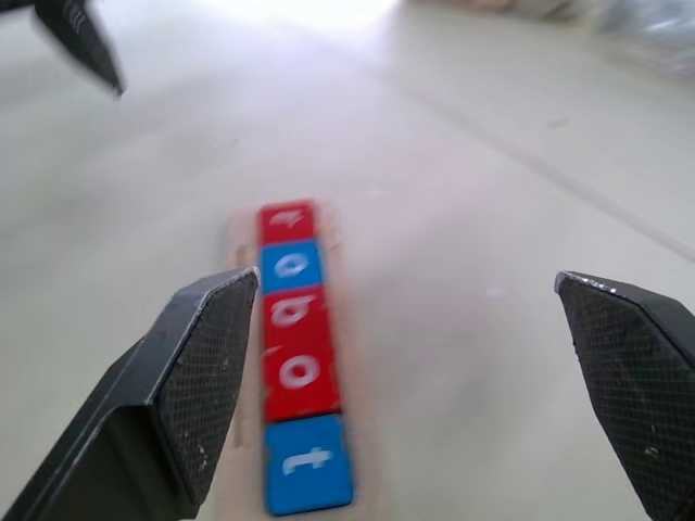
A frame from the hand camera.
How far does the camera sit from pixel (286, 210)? 0.232 m
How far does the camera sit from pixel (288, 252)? 0.214 m
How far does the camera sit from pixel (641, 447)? 0.070 m
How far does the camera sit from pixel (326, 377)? 0.174 m
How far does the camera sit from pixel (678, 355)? 0.063 m
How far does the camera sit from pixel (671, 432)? 0.064 m
